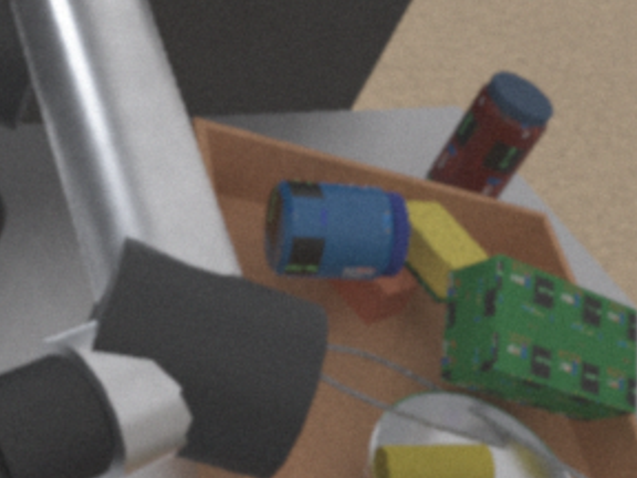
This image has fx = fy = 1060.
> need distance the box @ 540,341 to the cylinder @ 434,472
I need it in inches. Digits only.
6.2
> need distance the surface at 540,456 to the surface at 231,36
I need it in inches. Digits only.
26.5
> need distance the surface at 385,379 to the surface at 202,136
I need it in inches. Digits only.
10.7
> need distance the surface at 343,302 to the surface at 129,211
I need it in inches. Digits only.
17.2
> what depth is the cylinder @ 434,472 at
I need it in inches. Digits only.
30.9
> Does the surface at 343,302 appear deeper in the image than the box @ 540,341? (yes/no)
Yes
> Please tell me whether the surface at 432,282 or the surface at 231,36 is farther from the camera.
surface at 231,36
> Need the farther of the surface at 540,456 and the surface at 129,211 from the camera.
surface at 540,456
